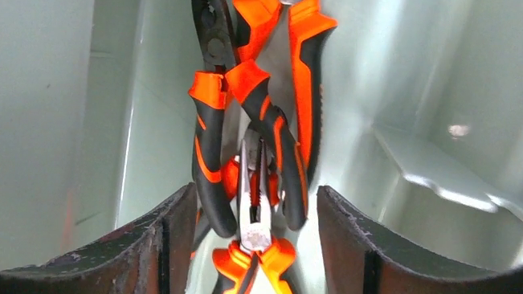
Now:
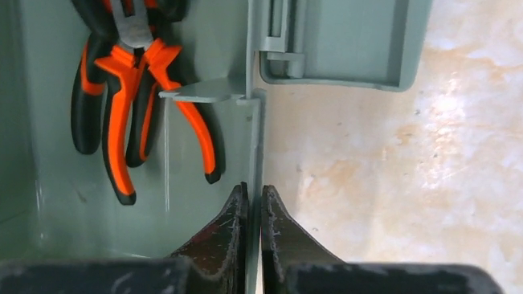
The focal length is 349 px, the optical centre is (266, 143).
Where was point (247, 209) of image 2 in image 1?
on the gripper
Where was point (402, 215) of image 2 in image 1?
out of view
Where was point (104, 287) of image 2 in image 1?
on the gripper
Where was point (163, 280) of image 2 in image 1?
on the gripper
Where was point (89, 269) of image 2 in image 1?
on the gripper
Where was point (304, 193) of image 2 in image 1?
out of view
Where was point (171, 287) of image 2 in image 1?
on the gripper
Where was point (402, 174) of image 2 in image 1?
out of view
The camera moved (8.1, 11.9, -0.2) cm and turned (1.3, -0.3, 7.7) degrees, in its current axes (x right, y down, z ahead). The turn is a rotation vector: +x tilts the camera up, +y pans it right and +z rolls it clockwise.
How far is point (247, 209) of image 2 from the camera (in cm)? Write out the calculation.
Match in image 1: it moves with the camera, so can't triangulate
Estimated depth ≈ 11.1 cm
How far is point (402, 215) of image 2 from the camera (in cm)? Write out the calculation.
Match in image 1: out of view, so can't triangulate
Estimated depth ≈ 23.0 cm
